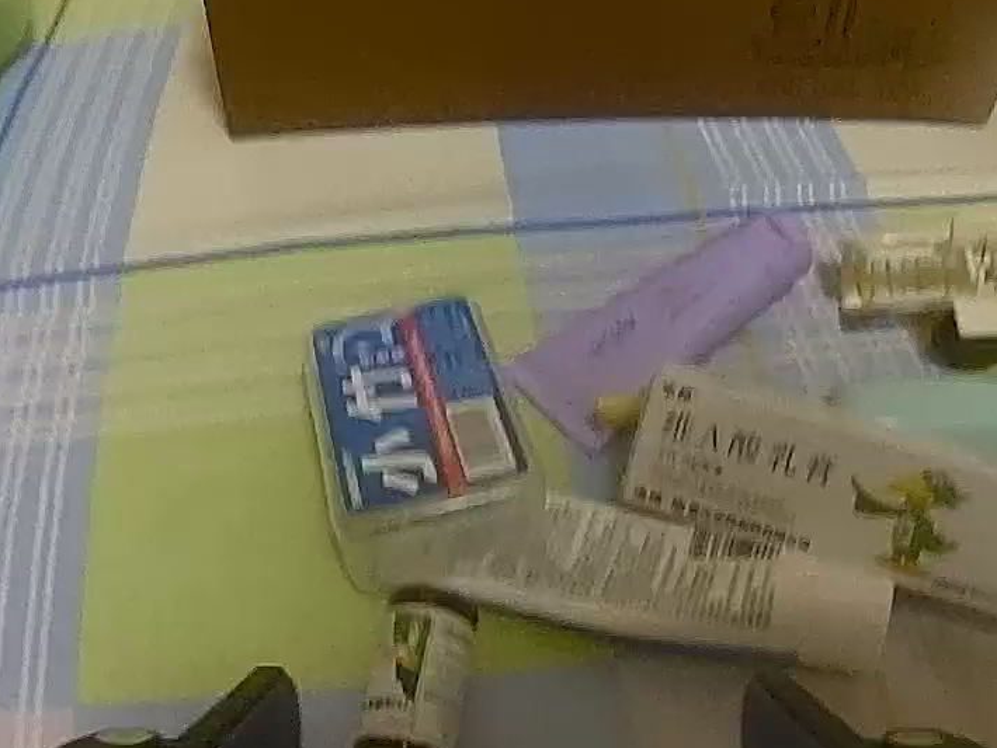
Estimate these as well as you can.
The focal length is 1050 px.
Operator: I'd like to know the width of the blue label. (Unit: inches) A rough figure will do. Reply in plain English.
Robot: I'd say 2 inches.
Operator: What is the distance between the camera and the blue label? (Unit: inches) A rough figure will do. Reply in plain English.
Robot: I'd say 11 inches.
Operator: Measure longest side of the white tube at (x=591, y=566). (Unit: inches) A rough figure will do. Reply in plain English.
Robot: I make the white tube at (x=591, y=566) about 4 inches.
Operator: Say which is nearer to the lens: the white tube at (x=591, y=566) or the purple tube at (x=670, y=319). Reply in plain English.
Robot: The white tube is in front.
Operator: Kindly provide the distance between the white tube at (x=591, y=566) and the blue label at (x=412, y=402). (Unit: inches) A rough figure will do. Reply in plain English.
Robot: It's about 3 inches.
